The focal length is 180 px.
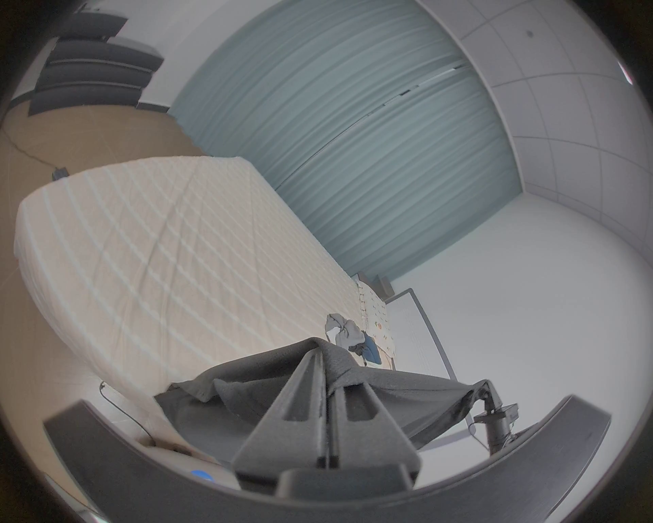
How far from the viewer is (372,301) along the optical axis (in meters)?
1.563

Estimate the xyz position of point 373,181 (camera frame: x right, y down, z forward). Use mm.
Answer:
(470, -765, 1593)

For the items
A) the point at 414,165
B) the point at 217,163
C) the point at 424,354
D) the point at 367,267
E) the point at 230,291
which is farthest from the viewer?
the point at 367,267

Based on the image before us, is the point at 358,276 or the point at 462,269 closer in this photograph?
the point at 462,269

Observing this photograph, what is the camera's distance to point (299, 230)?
1.364m

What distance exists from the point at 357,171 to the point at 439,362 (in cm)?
177.7

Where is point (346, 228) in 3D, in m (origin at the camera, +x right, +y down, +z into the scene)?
(0.224, -0.336, 1.838)

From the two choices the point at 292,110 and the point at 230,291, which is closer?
the point at 230,291

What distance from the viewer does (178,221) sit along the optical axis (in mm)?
471

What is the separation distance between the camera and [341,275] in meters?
1.598

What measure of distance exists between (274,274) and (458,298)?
62.55 inches

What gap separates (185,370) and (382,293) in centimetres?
197.2

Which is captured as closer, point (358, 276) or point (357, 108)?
point (357, 108)

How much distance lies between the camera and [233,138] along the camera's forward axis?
4.587 feet

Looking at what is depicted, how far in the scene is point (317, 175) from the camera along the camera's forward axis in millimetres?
1581

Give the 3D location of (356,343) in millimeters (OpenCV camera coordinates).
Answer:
(162, 431, 856)

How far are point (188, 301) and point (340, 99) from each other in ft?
6.007

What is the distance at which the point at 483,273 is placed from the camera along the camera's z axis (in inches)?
51.73

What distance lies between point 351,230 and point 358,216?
17.4 cm

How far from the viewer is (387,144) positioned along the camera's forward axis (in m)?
1.414

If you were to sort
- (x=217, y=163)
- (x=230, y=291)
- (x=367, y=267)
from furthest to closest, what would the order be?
(x=367, y=267)
(x=217, y=163)
(x=230, y=291)

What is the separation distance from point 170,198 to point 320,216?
55.75 inches

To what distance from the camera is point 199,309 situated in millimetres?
403
